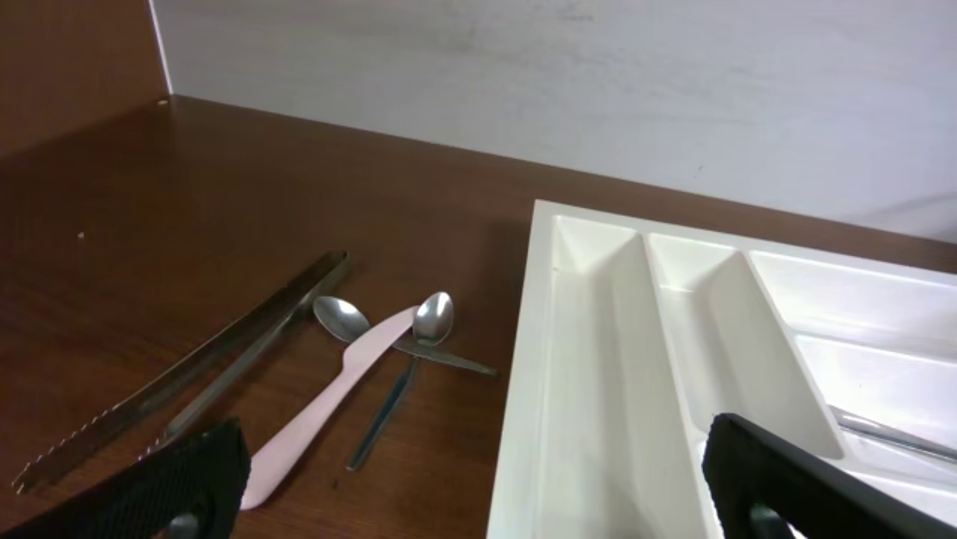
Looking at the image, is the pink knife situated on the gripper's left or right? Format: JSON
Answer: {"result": "left"}
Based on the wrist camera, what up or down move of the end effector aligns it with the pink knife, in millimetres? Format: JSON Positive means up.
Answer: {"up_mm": -125}
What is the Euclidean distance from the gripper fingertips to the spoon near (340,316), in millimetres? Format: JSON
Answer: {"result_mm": 251}
